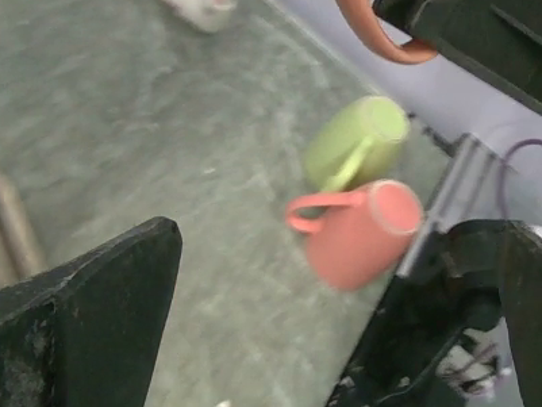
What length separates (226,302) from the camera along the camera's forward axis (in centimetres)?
52.5

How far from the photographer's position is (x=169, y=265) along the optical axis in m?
0.148

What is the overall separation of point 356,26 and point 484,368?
1.628 ft

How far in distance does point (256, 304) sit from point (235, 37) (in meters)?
0.320

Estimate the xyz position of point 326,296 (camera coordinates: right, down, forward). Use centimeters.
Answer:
(5.6, 8.9, 56.9)

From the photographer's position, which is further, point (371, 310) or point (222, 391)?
point (371, 310)

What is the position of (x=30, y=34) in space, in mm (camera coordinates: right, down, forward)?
(-221, -158, 570)

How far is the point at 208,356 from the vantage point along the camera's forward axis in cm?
49.8

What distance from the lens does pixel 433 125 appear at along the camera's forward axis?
2.588 ft

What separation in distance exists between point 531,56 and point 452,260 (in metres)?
0.298

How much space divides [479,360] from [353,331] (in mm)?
141

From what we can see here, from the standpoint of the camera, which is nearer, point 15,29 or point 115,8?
point 15,29

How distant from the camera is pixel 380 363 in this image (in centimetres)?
54.9

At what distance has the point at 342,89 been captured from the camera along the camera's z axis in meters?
0.714

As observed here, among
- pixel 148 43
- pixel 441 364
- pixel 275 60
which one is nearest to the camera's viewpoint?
pixel 441 364

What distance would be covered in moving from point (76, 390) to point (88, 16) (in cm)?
56.9

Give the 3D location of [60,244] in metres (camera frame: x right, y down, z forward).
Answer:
(-0.163, 0.031, 0.493)

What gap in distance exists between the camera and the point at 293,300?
552 millimetres

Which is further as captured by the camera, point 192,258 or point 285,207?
point 285,207

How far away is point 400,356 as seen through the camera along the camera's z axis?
551 millimetres

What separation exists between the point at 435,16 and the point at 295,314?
388 mm

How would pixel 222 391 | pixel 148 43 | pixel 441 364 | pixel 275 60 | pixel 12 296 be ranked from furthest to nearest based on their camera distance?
pixel 275 60
pixel 148 43
pixel 441 364
pixel 222 391
pixel 12 296

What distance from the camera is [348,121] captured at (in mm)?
568
